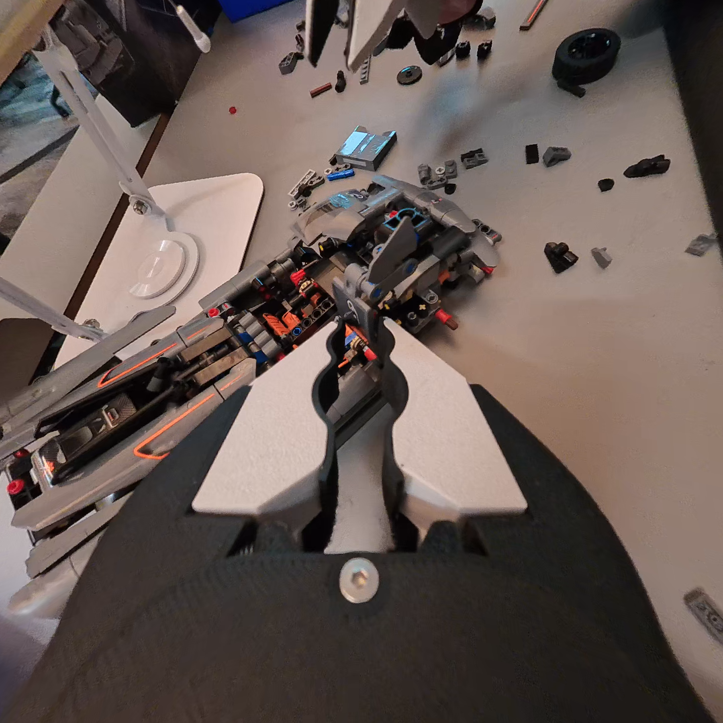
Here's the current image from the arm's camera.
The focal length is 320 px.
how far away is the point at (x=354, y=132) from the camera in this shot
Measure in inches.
11.4 in.
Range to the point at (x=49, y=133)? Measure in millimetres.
2167 mm.
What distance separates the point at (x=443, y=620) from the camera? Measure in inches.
1.8 in.
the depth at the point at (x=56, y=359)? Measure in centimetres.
29.6 cm.
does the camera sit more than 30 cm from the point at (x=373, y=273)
No.
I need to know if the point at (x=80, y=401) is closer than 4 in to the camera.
No.
